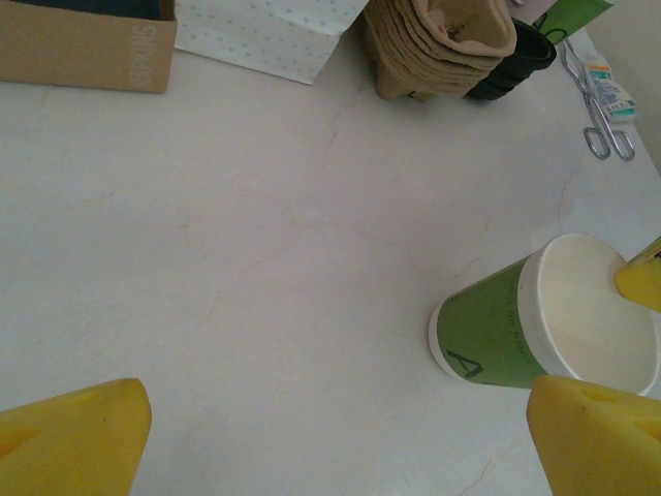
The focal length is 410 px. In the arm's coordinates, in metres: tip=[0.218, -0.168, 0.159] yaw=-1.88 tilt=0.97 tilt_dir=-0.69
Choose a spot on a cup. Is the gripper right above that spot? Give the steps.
Cup: at (549, 314)
Spot straight below the gripper: (204, 417)
Gap right in the image ≈ 0.142 m
Gap up in the image ≈ 0.045 m
Image right, in the arm's axes = (cos(yaw), sin(yaw)) = (cos(-1.88), sin(-1.88)) = (-0.304, -0.953)
Image up, in the arm's axes = (-sin(yaw), cos(yaw)) = (0.953, -0.304)
Move = gap right · image right + gap up · image up = 0.142 · (-0.304, -0.953) + 0.045 · (0.953, -0.304) = (0.000, -0.149) m
Goal = tip + move = (0.218, -0.168) + (0.000, -0.149) = (0.218, -0.317) m
Distance to move = √(0.000² + (-0.149)²) = 0.149 m
Lined up (within 0.02 m)? 0.149 ≥ 0.02, so no
